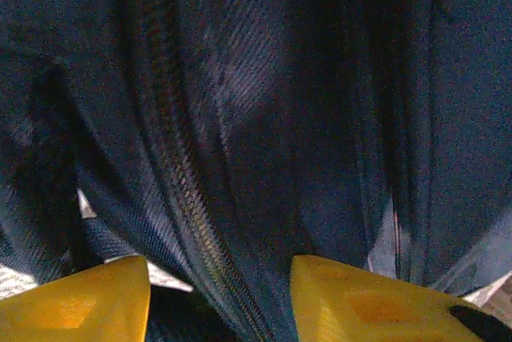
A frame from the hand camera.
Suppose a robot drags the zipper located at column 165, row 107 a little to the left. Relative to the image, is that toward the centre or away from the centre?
Away from the centre
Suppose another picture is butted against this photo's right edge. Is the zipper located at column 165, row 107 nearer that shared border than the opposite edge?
No
